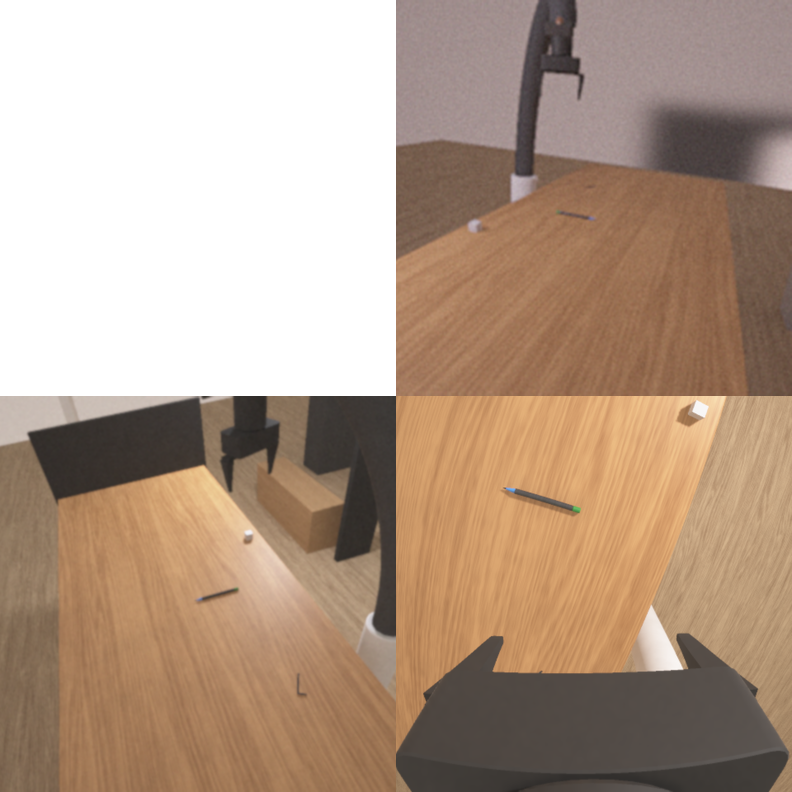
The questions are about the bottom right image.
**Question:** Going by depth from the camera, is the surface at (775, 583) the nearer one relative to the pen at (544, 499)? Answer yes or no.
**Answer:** No.

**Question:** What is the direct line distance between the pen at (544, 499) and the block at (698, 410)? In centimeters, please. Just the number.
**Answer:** 26

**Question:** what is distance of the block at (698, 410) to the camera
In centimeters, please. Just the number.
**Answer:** 36

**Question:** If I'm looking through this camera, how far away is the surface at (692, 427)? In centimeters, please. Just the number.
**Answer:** 39

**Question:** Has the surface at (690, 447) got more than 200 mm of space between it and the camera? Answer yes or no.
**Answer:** Yes.

